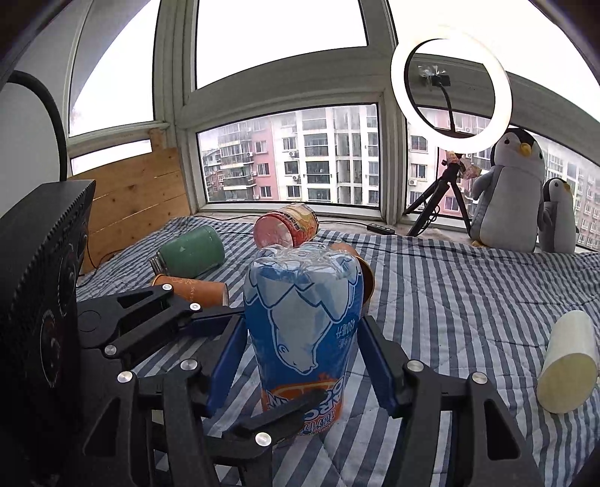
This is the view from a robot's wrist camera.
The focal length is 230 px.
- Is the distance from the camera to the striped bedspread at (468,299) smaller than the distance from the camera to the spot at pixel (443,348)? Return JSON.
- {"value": false}
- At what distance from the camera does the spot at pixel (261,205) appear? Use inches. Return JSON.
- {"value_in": 29.0}
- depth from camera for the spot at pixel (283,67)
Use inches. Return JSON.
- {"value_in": 17.8}
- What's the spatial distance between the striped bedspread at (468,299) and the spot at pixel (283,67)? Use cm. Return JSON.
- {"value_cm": 66.0}
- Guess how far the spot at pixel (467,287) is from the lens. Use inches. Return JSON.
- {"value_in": 10.9}
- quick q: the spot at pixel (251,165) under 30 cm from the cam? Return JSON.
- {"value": false}
